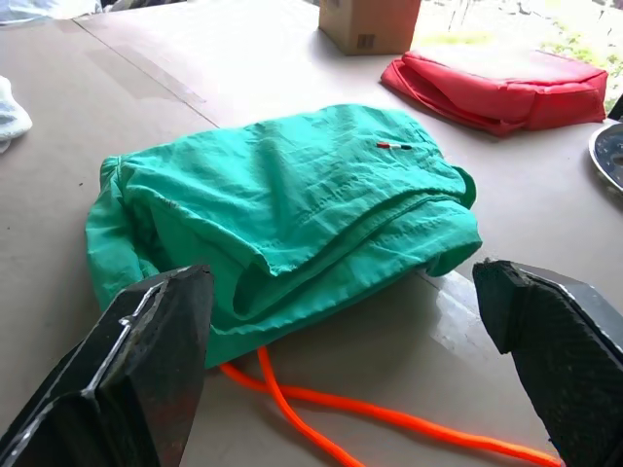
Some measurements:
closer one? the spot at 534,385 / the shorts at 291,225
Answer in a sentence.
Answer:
The spot at 534,385 is closer to the camera.
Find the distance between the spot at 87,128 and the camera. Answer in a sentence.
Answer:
It's about 36.2 centimetres away.
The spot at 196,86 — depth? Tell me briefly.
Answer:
Around 43.6 centimetres.
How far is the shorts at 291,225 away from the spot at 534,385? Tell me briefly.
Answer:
About 15.6 centimetres, straight-line.
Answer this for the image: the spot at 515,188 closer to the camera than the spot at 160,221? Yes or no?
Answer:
no
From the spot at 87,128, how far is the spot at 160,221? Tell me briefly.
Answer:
Close to 21.5 centimetres.
